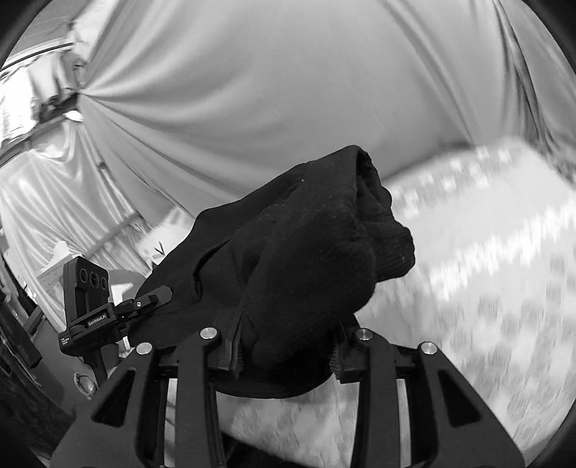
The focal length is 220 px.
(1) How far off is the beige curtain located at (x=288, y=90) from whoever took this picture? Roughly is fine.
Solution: 46 centimetres
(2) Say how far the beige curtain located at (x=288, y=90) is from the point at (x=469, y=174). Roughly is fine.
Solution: 49 centimetres
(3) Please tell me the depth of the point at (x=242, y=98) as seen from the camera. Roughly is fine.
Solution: 49 centimetres
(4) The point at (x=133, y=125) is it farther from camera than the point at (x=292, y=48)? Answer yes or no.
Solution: Yes
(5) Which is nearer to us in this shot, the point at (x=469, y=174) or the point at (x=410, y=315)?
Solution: The point at (x=410, y=315)
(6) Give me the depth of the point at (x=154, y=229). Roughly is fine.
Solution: 92 centimetres
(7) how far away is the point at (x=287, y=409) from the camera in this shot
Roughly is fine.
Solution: 24 centimetres
